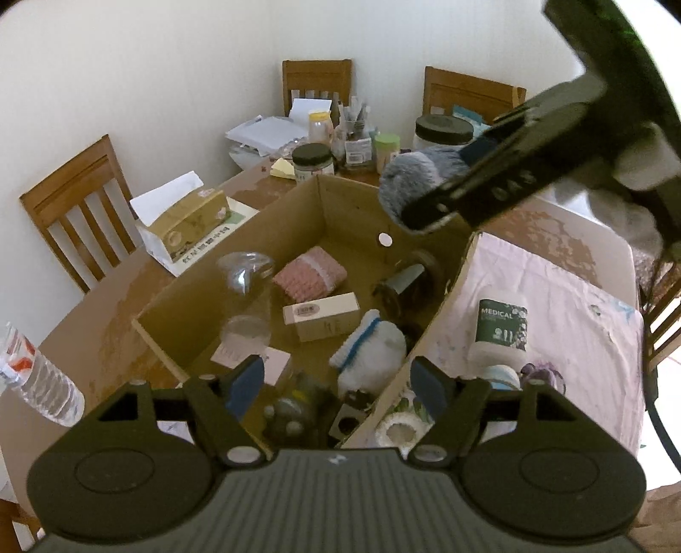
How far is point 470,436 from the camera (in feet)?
0.208

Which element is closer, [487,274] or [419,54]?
[487,274]

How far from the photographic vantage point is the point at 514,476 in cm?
4.4

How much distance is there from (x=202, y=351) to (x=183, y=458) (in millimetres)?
320

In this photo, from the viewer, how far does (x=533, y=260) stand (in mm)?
404

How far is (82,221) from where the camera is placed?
2.723 feet

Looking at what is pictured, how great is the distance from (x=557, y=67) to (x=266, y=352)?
117.3 cm

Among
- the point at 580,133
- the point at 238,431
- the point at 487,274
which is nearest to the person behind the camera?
the point at 238,431

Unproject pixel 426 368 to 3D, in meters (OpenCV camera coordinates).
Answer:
(0.038, 0.035, 0.129)

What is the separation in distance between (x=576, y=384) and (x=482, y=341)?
5.60 inches

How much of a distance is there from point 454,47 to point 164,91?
107.9cm

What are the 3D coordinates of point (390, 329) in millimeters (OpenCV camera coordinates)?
(52, 43, 306)

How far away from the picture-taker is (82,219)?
82.7 cm

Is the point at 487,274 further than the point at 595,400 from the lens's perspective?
Yes

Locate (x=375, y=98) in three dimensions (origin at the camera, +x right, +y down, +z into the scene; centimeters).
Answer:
(16.4, -79.4, 117.2)

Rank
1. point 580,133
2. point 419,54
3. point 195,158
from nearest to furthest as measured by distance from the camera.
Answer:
point 580,133
point 419,54
point 195,158

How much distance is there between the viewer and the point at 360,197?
14.98 inches

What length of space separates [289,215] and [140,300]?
268 mm

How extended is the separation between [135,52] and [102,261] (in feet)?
2.595

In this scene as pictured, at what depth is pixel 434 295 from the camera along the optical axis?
1.206 ft

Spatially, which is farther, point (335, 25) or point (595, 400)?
point (335, 25)

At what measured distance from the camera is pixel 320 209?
430 mm

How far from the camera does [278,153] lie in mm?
706
